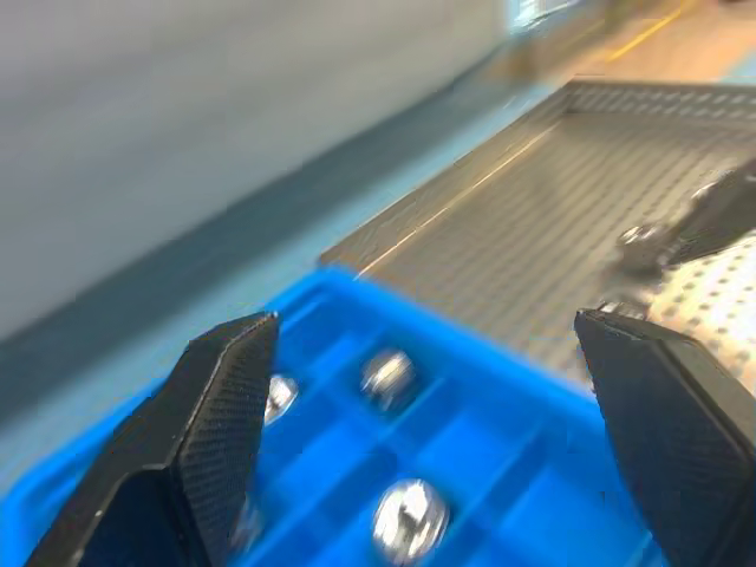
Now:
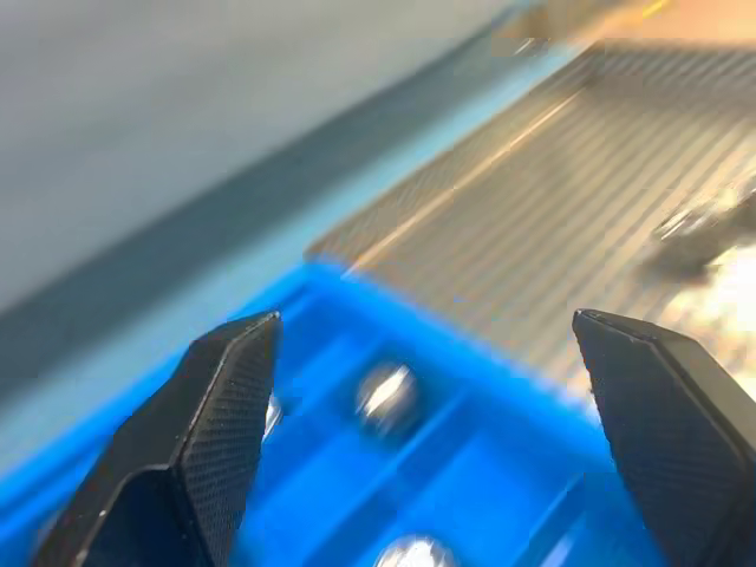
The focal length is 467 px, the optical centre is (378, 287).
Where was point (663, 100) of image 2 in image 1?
[632, 128]
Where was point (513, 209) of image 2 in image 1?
[499, 223]
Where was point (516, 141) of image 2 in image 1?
[503, 164]
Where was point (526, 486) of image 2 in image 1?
[505, 441]
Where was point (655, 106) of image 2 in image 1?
[625, 133]
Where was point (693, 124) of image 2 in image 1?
[658, 148]
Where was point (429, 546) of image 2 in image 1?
[421, 487]
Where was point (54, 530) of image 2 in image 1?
on the gripper
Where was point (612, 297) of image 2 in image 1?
[583, 294]
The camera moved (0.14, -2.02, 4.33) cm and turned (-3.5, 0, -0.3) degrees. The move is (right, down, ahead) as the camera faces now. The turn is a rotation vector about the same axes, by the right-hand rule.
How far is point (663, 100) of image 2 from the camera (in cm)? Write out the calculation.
Match in image 1: (632, 128)
Lens distortion: small
With the camera's turn undone = (632, 128) rotated by (3.5, 0, 0.3) degrees = (639, 97)
Parallax in x = 639 - 663 = -24 px
Pixels from centre = 639 - 378 = 261 px
Depth = (focal length * move right - pixels from centre * move ahead) / parallax = (467 * 0.14 - 261 * 4.33) / (-24) = (65.38 - 1130.13) / (-24) = -1064.75 / (-24) = 44.4 cm
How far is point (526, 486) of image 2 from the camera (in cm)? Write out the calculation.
Match in image 1: (505, 441)
Lens distortion: small
With the camera's turn undone = (505, 441) rotated by (3.5, 0, 0.3) degrees = (502, 411)
Parallax in y = 411 - 486 = -75 px
Pixels from centre = 411 - 287 = 124 px
Depth = (focal length * move down - pixels from centre * move ahead) / parallax = (467 * (-2.02) - 124 * 4.33) / (-75) = (-943.34 - 536.92) / (-75) = -1480.26 / (-75) = 19.7 cm
